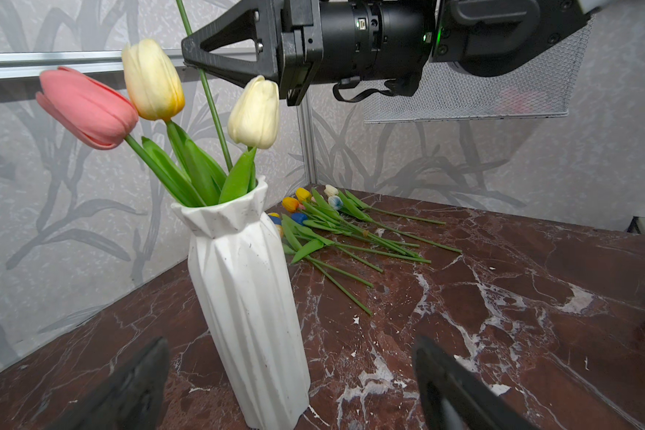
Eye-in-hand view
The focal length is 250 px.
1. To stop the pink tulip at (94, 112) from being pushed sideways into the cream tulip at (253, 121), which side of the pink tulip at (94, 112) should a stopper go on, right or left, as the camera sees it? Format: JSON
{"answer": "right"}
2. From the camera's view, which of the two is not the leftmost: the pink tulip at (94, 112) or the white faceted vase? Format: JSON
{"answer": "the white faceted vase"}
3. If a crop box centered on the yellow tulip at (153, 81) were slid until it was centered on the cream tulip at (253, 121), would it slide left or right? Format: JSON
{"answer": "right"}
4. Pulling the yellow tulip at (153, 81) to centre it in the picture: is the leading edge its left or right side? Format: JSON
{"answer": "right"}
